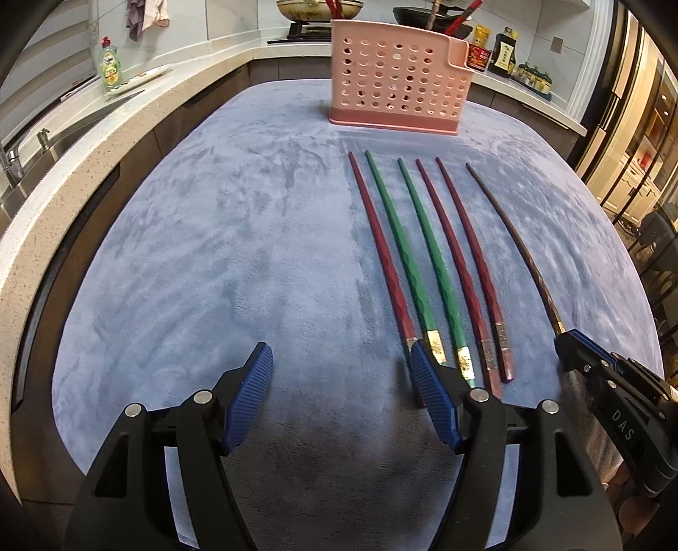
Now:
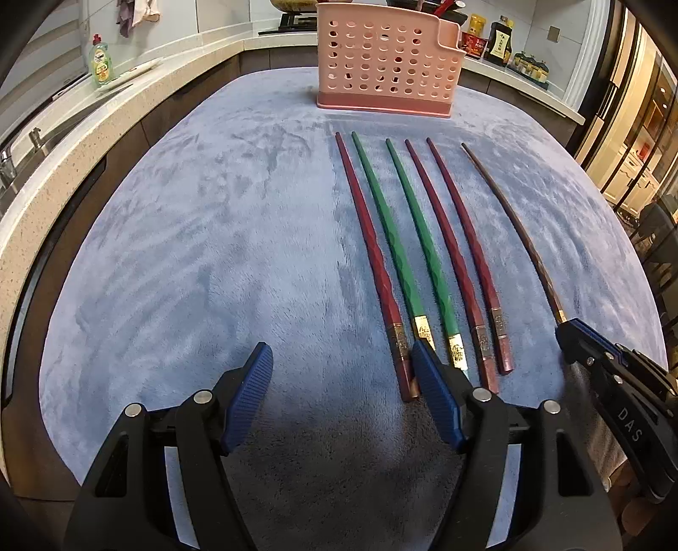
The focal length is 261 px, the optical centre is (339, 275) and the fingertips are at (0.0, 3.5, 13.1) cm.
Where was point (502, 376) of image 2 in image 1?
[505, 384]
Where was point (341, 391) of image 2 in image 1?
[361, 398]
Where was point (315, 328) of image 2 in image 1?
[337, 341]
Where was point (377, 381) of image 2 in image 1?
[394, 389]
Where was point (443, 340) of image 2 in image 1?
[452, 352]
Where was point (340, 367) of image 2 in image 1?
[360, 377]
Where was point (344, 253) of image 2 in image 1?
[362, 271]
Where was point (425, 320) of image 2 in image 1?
[436, 334]
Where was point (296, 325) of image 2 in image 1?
[320, 338]
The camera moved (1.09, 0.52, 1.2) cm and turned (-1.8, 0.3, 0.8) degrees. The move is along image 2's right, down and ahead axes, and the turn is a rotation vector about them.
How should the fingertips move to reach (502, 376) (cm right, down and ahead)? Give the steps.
In image 1: (505, 384)
Lens distortion: too large to triangulate
Depth by eye ~ 11.6 cm
Right of the camera ~ 9.0 cm
Down from the camera ~ 5.6 cm
Offset = (right, down, depth) - fingertips = (9.0, 5.6, 11.6) - (0.0, 3.5, 13.1) = (9.0, 2.1, -1.5) cm
Would the fingertips close on that exact spot? no
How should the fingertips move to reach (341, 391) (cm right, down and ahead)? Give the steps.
In image 1: (361, 398)
Lens distortion: too large to triangulate
Depth by eye ~ 11.4 cm
Right of the camera ~ 0.1 cm
Down from the camera ~ 5.4 cm
Offset = (right, down, depth) - fingertips = (0.1, 5.4, 11.4) - (0.0, 3.5, 13.1) = (0.1, 1.9, -1.7) cm
Would the fingertips close on that exact spot? maybe
